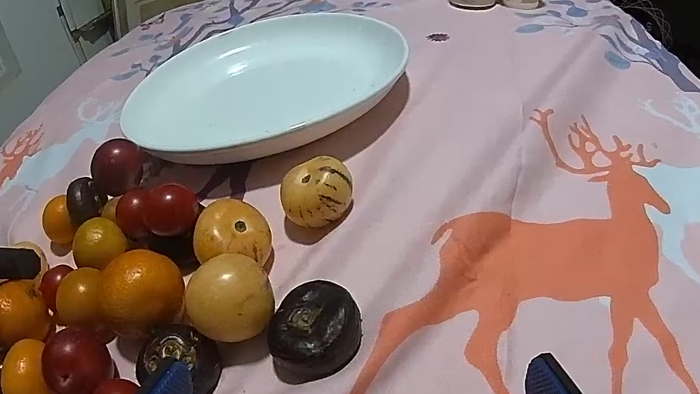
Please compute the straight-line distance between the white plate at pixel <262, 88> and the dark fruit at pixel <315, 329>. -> 10.6 inches.
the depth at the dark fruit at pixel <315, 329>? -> 6.7 inches.
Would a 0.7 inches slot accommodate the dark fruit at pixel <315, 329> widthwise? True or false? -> False.
